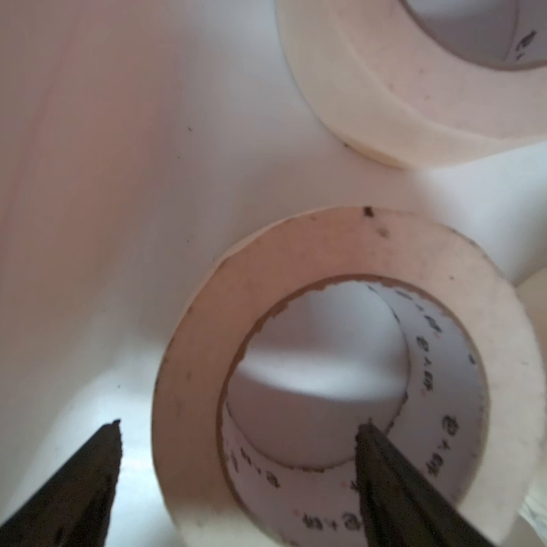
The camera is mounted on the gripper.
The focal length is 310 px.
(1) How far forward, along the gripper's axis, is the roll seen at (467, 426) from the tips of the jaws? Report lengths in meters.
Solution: 0.008 m
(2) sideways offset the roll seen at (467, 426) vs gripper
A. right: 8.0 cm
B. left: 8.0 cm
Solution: A.
